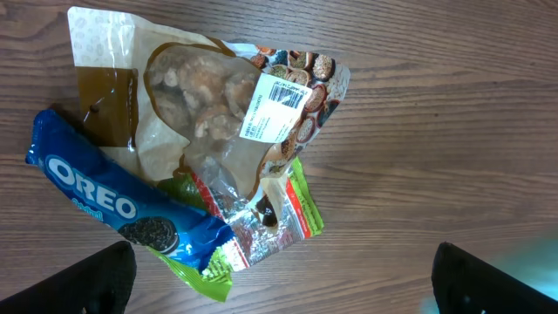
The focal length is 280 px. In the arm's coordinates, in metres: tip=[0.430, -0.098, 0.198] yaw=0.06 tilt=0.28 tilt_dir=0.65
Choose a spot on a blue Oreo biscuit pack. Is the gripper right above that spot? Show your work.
Blue Oreo biscuit pack: pixel (161, 223)
Going straight down, the gripper lands at: (241, 157)
Offset right in the image ≈ -0.063 m
Offset up in the image ≈ -0.055 m
Image right, in the arm's axes = (cos(yaw), sin(yaw)) = (cos(0.06), sin(0.06)) = (0.998, 0.060)
Image up, in the arm's axes = (-sin(yaw), cos(yaw)) = (-0.060, 0.998)
Move = offset right × image right + offset up × image up = -0.063 × (0.998, 0.060) + (-0.055) × (-0.060, 0.998) = (-0.060, -0.059) m
Goal = tip + move = (0.430, -0.098) + (-0.060, -0.059) = (0.370, -0.157) m
Distance to move = √((-0.060)² + (-0.059)²) = 0.084 m
Lined up (within 0.02 m)? 0.084 ≥ 0.02, so no
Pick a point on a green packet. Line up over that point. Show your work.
Green packet: pixel (245, 252)
Going straight down, the gripper lands at: (241, 157)
Offset right in the image ≈ 0.004 m
Offset up in the image ≈ -0.115 m
Image right, in the arm's axes = (cos(yaw), sin(yaw)) = (cos(0.06), sin(0.06)) = (0.998, 0.060)
Image up, in the arm's axes = (-sin(yaw), cos(yaw)) = (-0.060, 0.998)
Move = offset right × image right + offset up × image up = 0.004 × (0.998, 0.060) + (-0.115) × (-0.060, 0.998) = (0.011, -0.115) m
Goal = tip + move = (0.430, -0.098) + (0.011, -0.115) = (0.441, -0.213) m
Distance to move = √(0.011² + (-0.115)²) = 0.116 m
Already lined up (within 0.02 m)? 0.116 ≥ 0.02, so no
